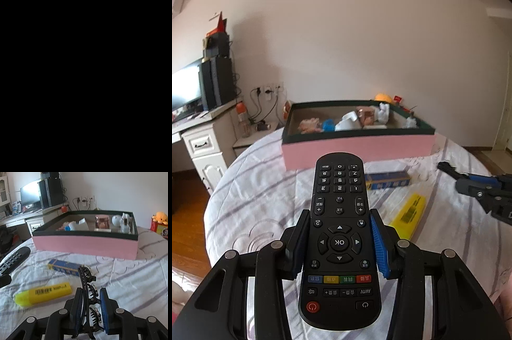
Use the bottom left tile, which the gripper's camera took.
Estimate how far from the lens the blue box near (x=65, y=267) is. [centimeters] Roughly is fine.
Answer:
20 centimeters.
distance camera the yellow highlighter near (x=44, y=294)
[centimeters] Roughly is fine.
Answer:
15 centimeters.
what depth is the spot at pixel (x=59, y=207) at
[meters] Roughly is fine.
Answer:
1.19 meters.
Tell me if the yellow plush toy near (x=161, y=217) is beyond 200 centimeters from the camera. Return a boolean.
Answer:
False
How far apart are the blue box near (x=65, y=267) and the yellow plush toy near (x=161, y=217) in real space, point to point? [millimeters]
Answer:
1134 millimeters.
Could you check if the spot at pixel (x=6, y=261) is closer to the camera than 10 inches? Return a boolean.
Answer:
True
